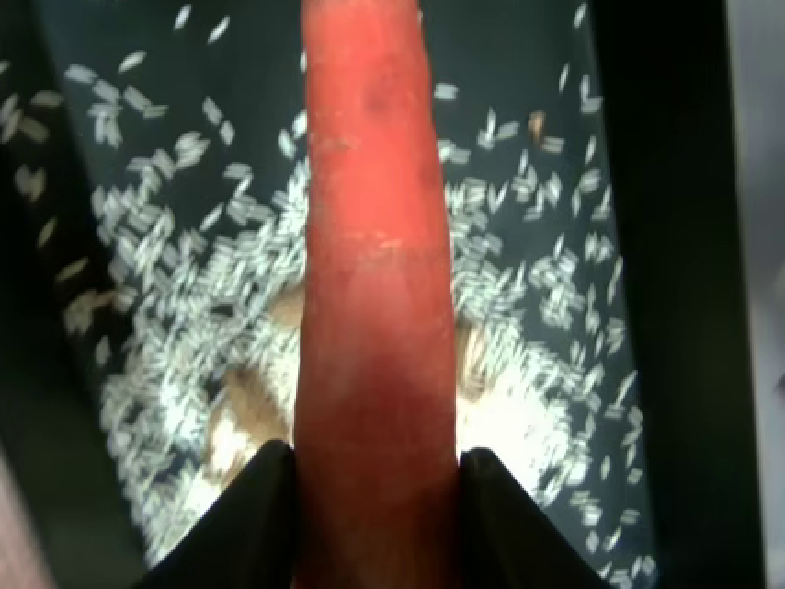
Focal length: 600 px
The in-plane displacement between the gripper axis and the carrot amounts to 0.0 cm right and 1.9 cm up.
